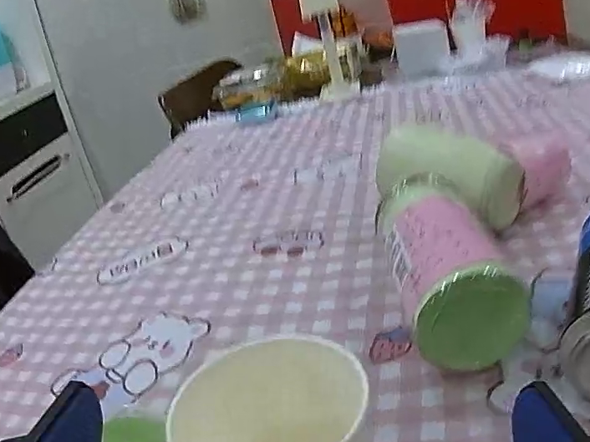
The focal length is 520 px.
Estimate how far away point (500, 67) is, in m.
0.807
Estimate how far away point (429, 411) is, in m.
0.256
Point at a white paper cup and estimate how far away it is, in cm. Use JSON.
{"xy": [273, 438], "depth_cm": 20.9}
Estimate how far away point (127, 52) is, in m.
1.408
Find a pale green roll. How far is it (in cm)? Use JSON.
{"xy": [486, 178], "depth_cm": 35.1}
